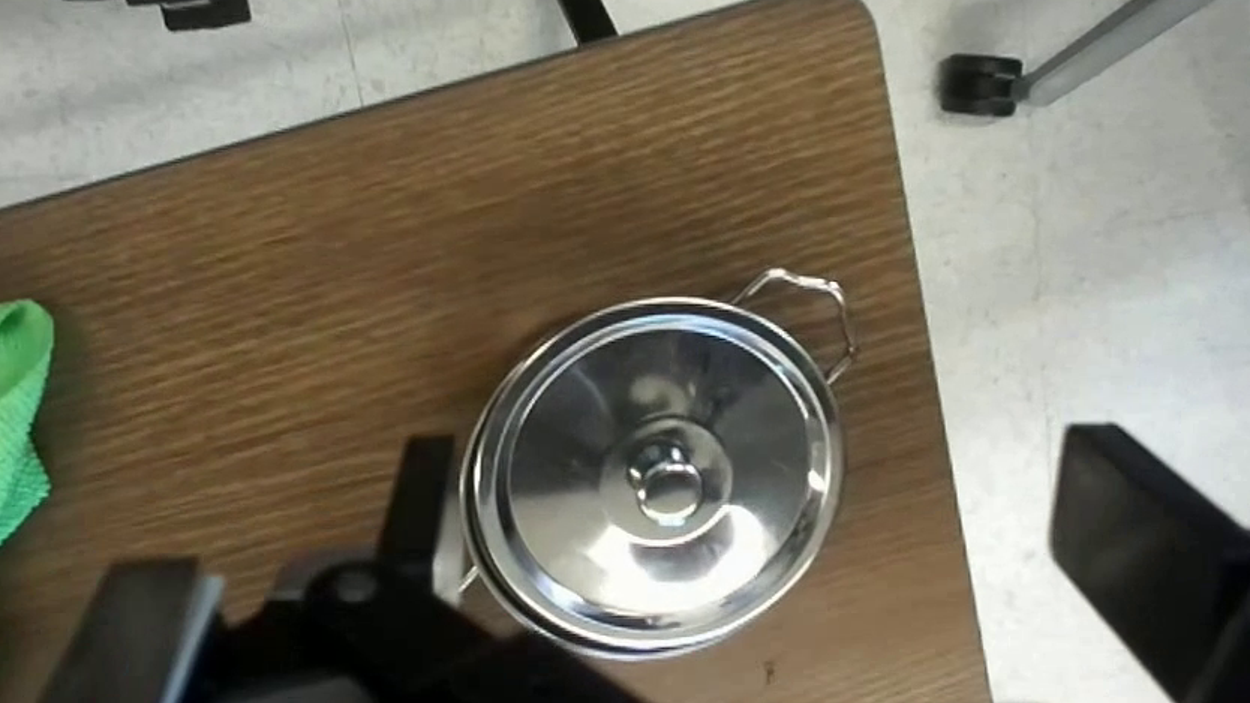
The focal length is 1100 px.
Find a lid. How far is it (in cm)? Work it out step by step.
Position in the image: (591, 456)
Edge pixels: (493, 396), (815, 557)
Size in the image = sqrt((815 - 493)^2 + (557 - 396)^2) = 360 px
Actual size: about 9.6 cm
Distance from the camera = focal length * actual size / size in the image = 1100 * 9.6 / 360 = 29.3 cm
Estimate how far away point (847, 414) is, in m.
0.322
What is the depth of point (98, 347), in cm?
29.9
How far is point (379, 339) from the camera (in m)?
0.306
